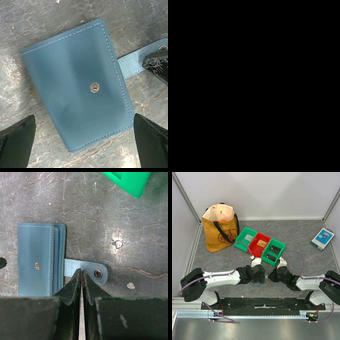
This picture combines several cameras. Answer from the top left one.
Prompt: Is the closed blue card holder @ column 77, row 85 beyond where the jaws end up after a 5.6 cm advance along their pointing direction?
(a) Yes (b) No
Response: (b)

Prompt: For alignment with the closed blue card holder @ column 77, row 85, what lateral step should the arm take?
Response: left 0.6 cm

